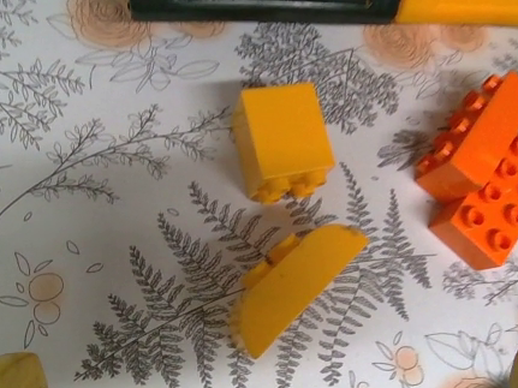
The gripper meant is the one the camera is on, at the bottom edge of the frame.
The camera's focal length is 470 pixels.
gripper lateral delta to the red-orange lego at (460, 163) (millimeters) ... right by 81
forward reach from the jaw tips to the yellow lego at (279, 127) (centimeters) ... 11.3
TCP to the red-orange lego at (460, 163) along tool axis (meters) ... 0.121
